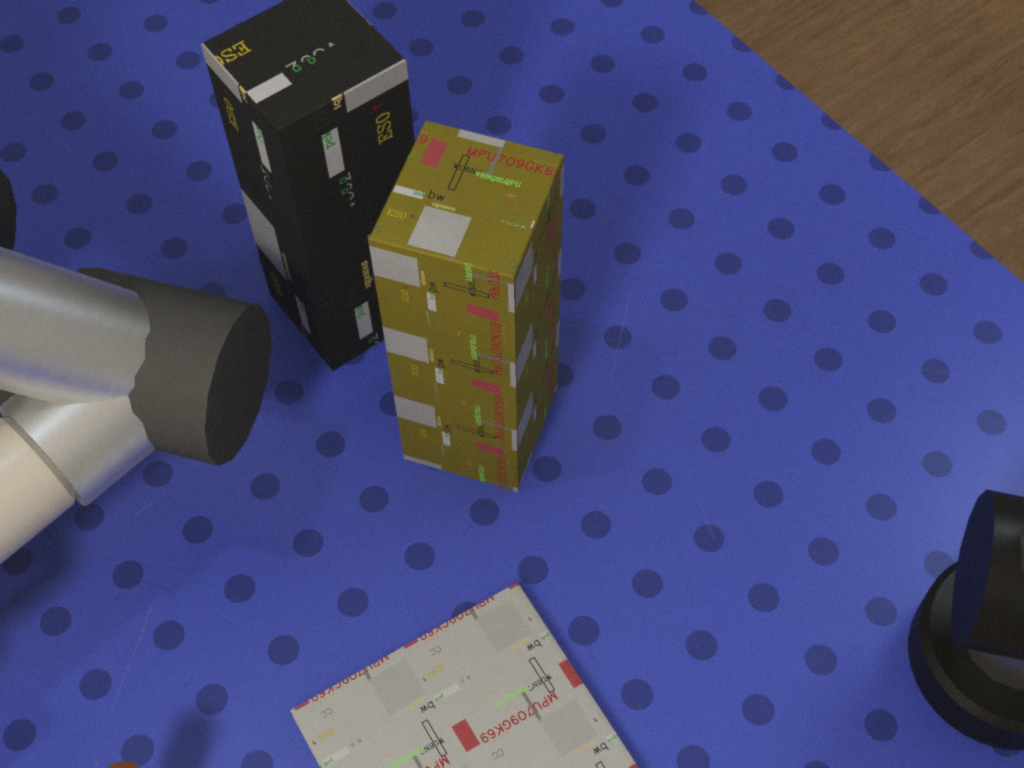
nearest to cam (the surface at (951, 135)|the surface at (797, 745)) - the surface at (797, 745)
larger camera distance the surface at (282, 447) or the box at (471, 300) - the surface at (282, 447)
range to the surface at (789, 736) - 73.6cm
